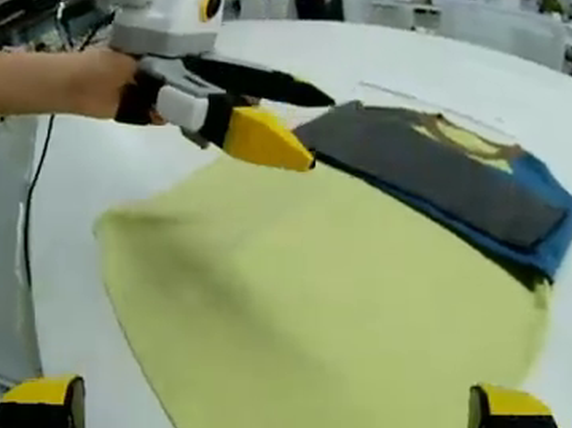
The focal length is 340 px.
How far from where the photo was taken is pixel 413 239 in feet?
0.833

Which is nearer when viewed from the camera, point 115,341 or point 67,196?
point 115,341

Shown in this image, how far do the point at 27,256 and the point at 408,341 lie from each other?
390 millimetres

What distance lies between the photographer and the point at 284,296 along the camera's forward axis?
22.6 cm

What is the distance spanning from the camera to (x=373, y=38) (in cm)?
90.2

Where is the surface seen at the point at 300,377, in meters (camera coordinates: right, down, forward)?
(0.009, 0.094, 0.178)

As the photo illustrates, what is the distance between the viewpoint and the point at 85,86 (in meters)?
0.208

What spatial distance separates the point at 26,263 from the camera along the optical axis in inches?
11.62

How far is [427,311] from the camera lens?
0.201 metres

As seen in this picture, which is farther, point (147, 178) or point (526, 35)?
point (526, 35)

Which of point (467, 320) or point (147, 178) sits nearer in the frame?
point (467, 320)

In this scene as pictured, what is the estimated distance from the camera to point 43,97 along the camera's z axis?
204 millimetres

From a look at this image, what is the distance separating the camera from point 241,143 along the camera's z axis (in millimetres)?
182

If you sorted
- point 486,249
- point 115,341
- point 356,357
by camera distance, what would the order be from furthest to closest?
point 486,249 → point 115,341 → point 356,357

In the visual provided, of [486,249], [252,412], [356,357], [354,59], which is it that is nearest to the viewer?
[252,412]

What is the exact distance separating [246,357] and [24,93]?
0.261 meters

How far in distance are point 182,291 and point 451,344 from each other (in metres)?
0.191

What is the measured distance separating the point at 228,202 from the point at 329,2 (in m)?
2.820

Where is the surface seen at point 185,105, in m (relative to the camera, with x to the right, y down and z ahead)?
(-0.056, -0.062, 0.180)

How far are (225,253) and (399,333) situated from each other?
14.6 centimetres

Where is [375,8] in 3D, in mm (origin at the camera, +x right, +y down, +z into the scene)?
(804, -1820, 2517)

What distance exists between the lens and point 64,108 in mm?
218

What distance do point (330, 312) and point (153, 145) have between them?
0.368 metres
